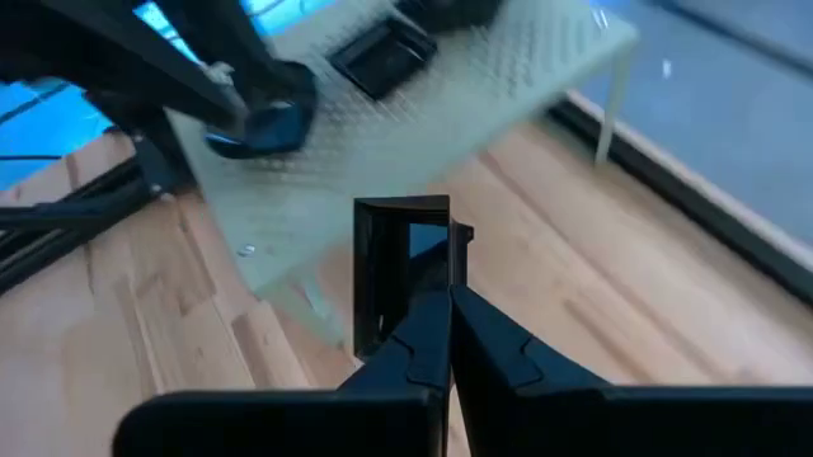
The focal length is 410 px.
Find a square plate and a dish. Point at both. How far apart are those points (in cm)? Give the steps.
Square plate: at (400, 272), depth ≈ 14.4 cm
Dish: at (382, 57), depth ≈ 30.8 cm
Gap across the image ≈ 14.5 cm
Depth gap = 30.8 - 14.4 = 16.4 cm
Straight-line distance = √(gap across the image² + depth gap²) = √(14.5² + 16.4²) = 21.9 cm
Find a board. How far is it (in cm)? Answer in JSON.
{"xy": [508, 89], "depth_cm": 28.5}
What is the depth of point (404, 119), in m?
0.290
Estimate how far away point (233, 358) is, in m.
0.393
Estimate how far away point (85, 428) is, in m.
0.388
